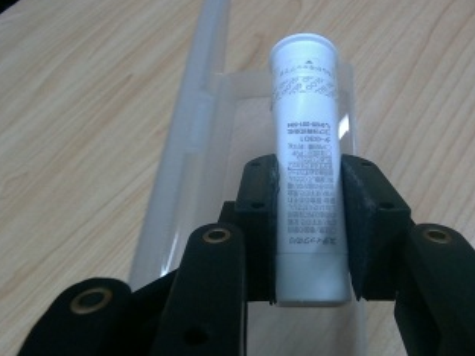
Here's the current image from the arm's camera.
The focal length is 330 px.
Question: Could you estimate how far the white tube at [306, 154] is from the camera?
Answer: About 9.8 centimeters.

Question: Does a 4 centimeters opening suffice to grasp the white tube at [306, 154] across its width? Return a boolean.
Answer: True

